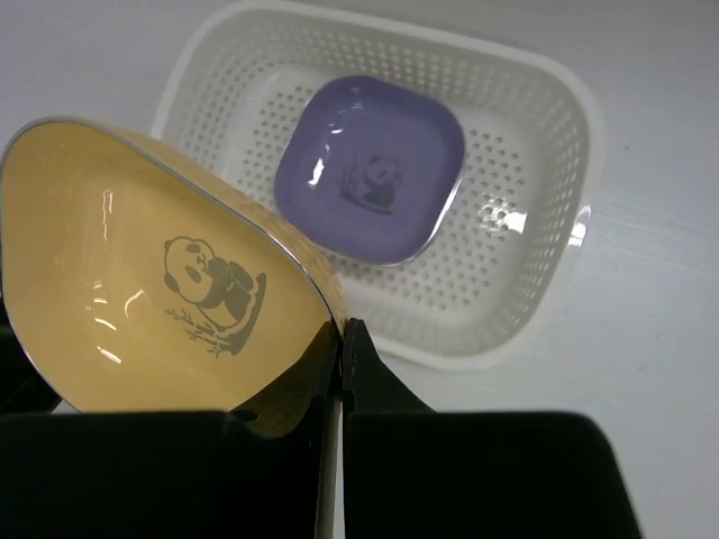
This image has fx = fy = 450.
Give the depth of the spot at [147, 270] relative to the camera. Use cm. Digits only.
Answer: 17.9
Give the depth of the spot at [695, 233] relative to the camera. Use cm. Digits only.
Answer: 36.5
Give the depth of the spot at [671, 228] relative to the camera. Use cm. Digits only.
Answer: 36.9
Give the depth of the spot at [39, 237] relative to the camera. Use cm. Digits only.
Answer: 17.0
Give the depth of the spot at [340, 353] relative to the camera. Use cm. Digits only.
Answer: 11.3
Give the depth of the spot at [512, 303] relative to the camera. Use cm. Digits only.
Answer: 36.5
